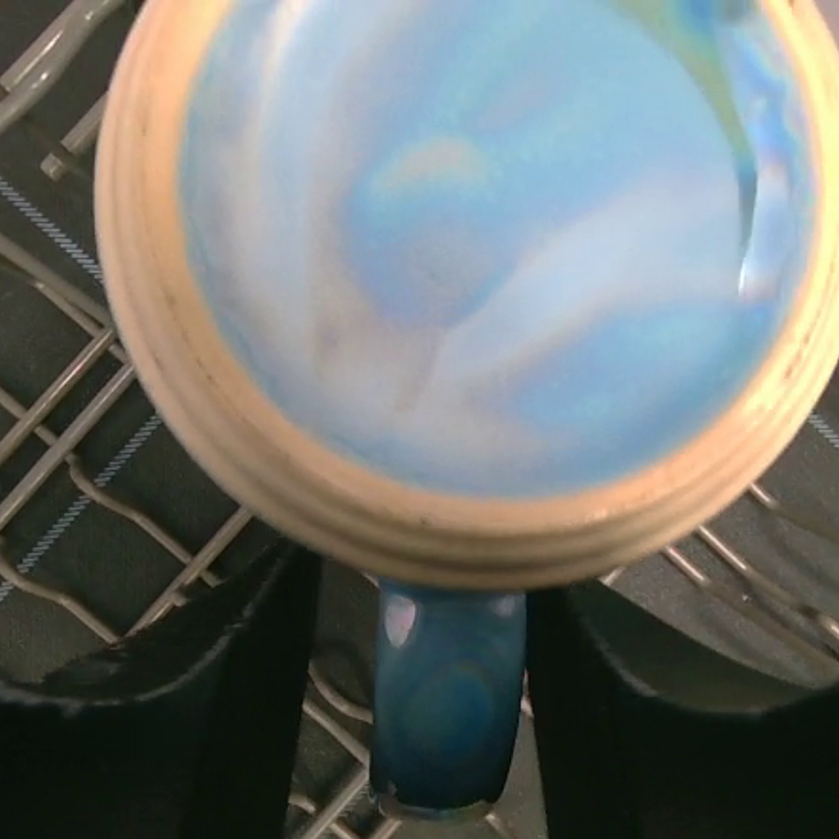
Which side of the image centre has room free of the dish rack @ (4, 468), right or left?
(A) left (B) right
Answer:
(B)
Suppose a robot must pull the dish rack @ (4, 468), not push it, so it lines up with the image centre. Which side of the dish rack @ (4, 468) should the gripper hold, right or left?
(A) right (B) left
Answer:
(A)
